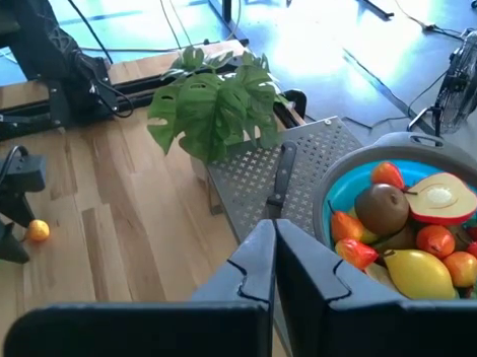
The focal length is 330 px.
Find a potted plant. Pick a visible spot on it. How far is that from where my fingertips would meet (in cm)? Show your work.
Where the fingertips would meet: at (278, 229), depth ~ 10.9 cm
Potted plant: at (210, 108), depth ~ 40.0 cm
Ahead = object depth - fingertip depth = 40.0 - 10.9 = 29.1 cm
Right of the fingertips ~ -5.4 cm
Down from the fingertips ~ -9.9 cm
Distance = sqrt(ahead**2 + right**2 + down**2) = sqrt(29.1**2 + (-5.4)**2 + (-9.9)**2) = 31.2 cm
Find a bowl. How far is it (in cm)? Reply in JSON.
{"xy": [421, 154], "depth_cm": 34.5}
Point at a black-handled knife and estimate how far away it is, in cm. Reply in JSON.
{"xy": [275, 201], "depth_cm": 38.3}
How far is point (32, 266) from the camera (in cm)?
46.9
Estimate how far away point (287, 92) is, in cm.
68.4
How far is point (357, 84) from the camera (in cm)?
221.6
